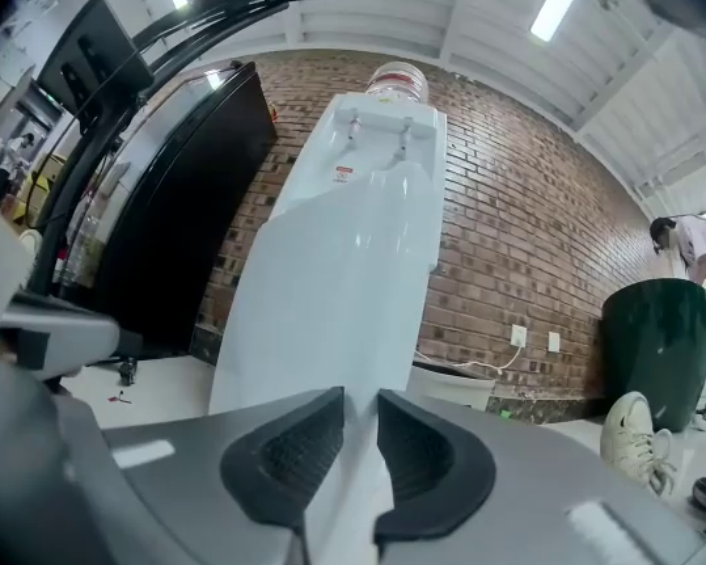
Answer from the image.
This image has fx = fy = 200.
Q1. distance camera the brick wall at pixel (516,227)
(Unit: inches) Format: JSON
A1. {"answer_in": 30.5}

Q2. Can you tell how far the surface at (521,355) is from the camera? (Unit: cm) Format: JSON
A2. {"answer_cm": 64.2}

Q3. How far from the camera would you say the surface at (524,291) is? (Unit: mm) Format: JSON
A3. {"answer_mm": 705}

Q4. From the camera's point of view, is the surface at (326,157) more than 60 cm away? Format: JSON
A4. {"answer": false}

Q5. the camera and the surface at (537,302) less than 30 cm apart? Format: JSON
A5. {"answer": false}

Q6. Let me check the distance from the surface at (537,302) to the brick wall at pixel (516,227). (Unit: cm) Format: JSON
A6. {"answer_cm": 36.8}

